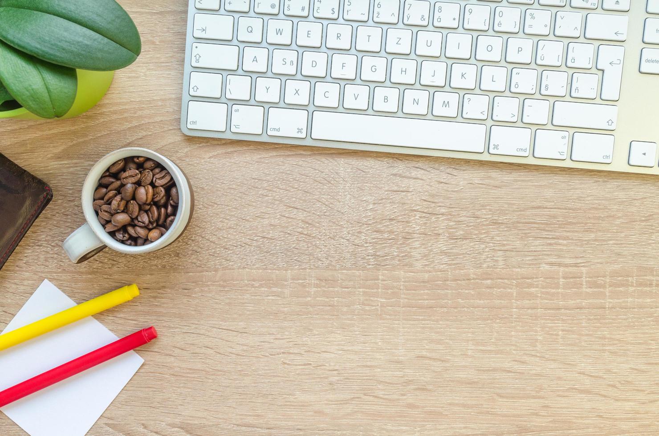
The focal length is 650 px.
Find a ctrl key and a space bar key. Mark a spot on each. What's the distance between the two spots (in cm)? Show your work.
Ctrl key: at (207, 116), depth ≈ 42.0 cm
Space bar key: at (398, 131), depth ≈ 41.9 cm
Offset in the image plane ≈ 12.4 cm
Depth offset = 42.0 − 41.9 = 0.1 cm
Total distance = √(offset in the image plane² + depth offset²) = √(12.4² + 0.1²) = 12.4 cm
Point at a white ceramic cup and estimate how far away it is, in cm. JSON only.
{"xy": [96, 231], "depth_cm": 39.0}
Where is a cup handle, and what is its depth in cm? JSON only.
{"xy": [82, 244], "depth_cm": 39.2}
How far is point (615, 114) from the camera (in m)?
0.414
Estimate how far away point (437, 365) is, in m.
0.434
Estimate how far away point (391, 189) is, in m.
0.434
